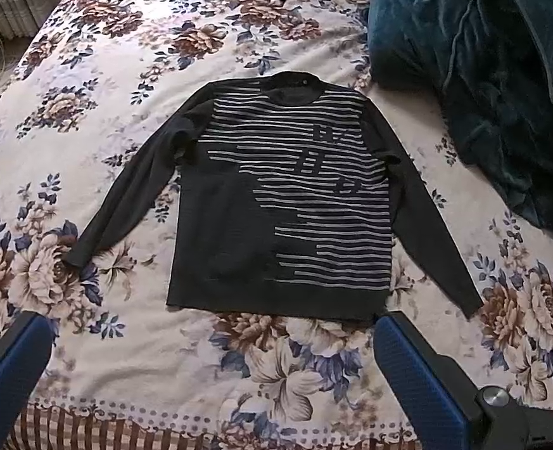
The camera sees pixel (25, 87) at a depth of 35.2in.
For pixel (483, 147) versus pixel (232, 425), the deeper object is pixel (483, 147).
The Euclidean distance from pixel (501, 270) to pixel (483, 147) measures 11.6in.
Pixel (501, 270) appears at a camera distance of 30.4in.
The vector from pixel (376, 172) to pixel (344, 217) has a length of 5.5in.
Looking through the camera, pixel (106, 241) is about 27.5in away.
The depth at pixel (344, 217) is 30.6in.
Pixel (376, 172) sits 32.6in from the camera.
